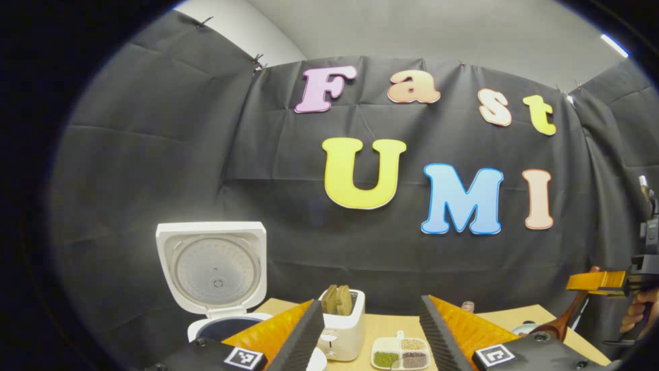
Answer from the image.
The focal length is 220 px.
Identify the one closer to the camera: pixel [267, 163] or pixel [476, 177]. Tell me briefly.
That's pixel [476, 177].
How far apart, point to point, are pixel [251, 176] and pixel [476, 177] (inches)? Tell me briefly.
~40.4 inches
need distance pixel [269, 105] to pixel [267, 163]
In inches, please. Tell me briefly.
It comes to 14.8 inches.
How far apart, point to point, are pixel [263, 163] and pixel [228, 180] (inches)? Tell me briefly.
Close to 8.9 inches.
